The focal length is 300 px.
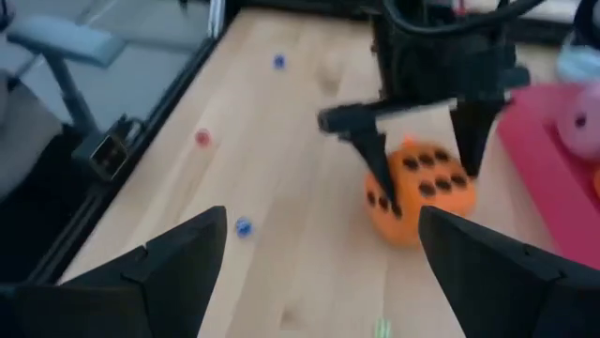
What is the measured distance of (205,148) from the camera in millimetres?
410

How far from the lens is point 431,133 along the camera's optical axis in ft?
1.393

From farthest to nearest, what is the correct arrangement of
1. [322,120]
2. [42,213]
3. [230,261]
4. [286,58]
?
[286,58], [42,213], [230,261], [322,120]

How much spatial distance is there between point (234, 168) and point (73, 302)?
0.352 m

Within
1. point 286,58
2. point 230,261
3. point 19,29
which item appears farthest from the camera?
point 19,29

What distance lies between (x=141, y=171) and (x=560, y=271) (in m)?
0.418

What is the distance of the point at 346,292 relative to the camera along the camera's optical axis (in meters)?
0.304

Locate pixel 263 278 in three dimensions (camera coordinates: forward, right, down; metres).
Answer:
(0.312, -0.036, 0.113)

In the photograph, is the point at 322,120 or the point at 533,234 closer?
the point at 322,120

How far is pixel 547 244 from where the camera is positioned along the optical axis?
331 millimetres

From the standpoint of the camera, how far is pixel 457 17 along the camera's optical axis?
0.211m

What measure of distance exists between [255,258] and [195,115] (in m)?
0.240

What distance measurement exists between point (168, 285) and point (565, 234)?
15.72 inches

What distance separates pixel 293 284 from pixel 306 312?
1.15 inches

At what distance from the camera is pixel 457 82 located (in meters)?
0.222

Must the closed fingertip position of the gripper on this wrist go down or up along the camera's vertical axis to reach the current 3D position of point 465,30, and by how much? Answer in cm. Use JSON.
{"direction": "up", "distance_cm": 10.5}

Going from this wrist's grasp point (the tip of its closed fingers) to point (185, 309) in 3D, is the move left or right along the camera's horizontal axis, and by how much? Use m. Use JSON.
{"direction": "left", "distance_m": 0.039}

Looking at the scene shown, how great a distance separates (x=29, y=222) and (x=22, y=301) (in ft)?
1.370

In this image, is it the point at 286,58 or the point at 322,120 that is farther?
the point at 286,58

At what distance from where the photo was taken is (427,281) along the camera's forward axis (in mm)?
310

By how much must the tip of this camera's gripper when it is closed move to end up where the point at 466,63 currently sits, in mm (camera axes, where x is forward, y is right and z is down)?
(100, 106, -91)

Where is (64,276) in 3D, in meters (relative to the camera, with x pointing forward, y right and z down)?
(0.314, -0.244, 0.113)

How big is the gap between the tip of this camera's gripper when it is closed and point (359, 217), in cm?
25.2

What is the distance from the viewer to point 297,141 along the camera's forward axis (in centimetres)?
41.7

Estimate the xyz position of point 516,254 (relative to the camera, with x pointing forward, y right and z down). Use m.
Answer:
(0.069, 0.050, 0.020)

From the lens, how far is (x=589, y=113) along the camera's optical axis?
370 mm
